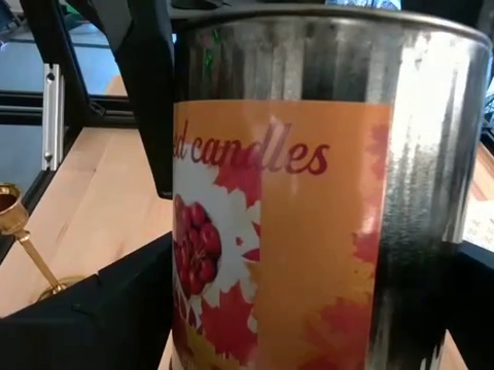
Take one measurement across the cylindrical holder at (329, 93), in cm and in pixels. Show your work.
Real size ~ 6.2 cm
Edge pixels: (173, 187), (467, 187)
Apparent size = 467 - 173 = 294 px
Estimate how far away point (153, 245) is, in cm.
9.1
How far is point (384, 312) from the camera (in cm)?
6.2
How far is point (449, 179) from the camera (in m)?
0.063
